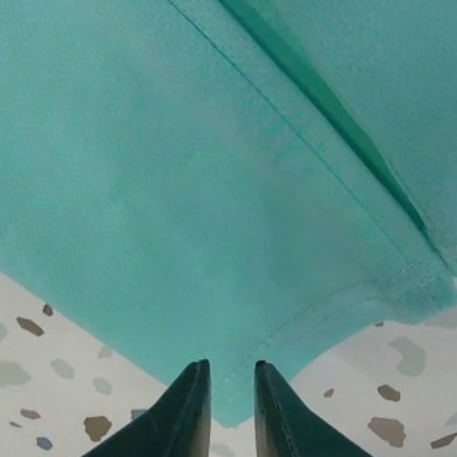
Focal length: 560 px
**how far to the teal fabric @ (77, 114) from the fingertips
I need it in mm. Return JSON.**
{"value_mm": 77}

